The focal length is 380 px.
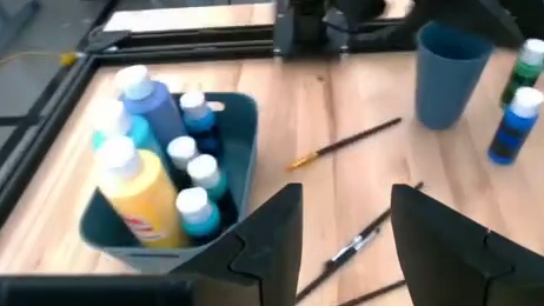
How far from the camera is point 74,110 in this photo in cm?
60.0

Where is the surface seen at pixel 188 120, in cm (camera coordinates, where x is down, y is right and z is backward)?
(-3.7, -9.2, -44.0)

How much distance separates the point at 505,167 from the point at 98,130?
1.434 feet

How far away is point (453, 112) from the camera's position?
455mm

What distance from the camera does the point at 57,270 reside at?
432 millimetres

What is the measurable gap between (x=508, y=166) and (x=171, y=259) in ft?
1.281

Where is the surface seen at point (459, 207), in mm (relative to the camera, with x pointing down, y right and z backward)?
(62, 210, -408)

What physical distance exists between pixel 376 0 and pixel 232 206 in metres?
0.243

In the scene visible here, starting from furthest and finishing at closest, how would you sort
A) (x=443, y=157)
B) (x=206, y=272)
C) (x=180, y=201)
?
(x=443, y=157), (x=180, y=201), (x=206, y=272)

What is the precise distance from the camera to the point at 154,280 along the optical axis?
3.8 centimetres

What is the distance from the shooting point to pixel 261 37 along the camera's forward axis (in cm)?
66.1

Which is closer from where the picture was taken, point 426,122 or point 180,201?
point 180,201

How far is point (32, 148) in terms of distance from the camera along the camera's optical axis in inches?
21.01

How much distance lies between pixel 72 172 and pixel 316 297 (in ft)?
1.154

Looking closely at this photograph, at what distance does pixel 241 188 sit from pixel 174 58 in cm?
30.2

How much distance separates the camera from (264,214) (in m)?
0.085

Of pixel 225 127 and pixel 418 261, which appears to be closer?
pixel 418 261

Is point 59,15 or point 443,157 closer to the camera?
point 443,157

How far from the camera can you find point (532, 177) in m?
0.419

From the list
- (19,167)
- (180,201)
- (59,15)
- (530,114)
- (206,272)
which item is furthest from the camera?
(59,15)

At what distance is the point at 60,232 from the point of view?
461 mm

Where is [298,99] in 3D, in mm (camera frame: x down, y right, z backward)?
(-79, 40, -558)

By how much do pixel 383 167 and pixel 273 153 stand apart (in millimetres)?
140
